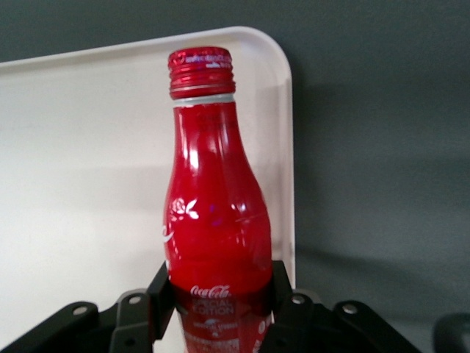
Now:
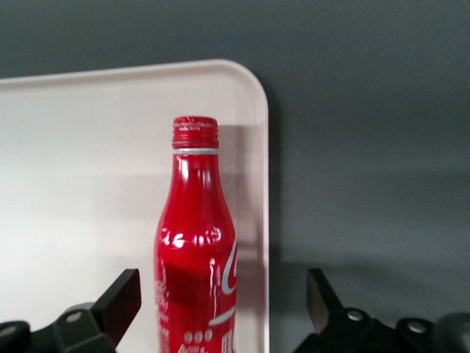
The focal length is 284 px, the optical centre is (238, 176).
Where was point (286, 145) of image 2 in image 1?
[311, 118]
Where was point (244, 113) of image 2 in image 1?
[265, 85]
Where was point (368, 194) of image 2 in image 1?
[404, 170]
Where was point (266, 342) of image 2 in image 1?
hidden
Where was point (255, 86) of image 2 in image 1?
[277, 54]
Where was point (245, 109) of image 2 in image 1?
[266, 80]
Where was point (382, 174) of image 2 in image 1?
[420, 148]
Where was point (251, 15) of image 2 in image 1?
out of view
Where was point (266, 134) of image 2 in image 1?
[290, 107]
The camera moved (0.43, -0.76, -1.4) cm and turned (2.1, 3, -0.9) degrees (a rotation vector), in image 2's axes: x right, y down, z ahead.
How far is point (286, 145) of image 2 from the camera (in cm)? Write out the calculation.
Match in image 1: (311, 118)
Lens distortion: small
Corrected for the turn = (311, 118) rotated by (-2.1, -3, 0.9) degrees = (296, 130)
Shift in y = 130 − 145 = -15 px
Pixels from centre = 130 − 176 = -46 px
Depth = (focal length × move down − pixels from centre × move ahead) ÷ shift = (284 × (-0.76) − (-46) × (-1.4)) ÷ (-15) = (-215.84 − 64.4) ÷ (-15) = -280.24 ÷ (-15) = 18.7 cm
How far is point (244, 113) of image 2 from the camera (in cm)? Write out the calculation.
Match in image 1: (265, 85)
Lens distortion: small
Corrected for the turn = (265, 85) rotated by (-2.1, -3, 0.9) degrees = (251, 97)
Shift in y = 97 − 113 = -16 px
Pixels from centre = 97 − 176 = -79 px
Depth = (focal length × move down − pixels from centre × move ahead) ÷ shift = (284 × (-0.76) − (-79) × (-1.4)) ÷ (-16) = (-215.84 − 110.6) ÷ (-16) = -326.44 ÷ (-16) = 20.4 cm
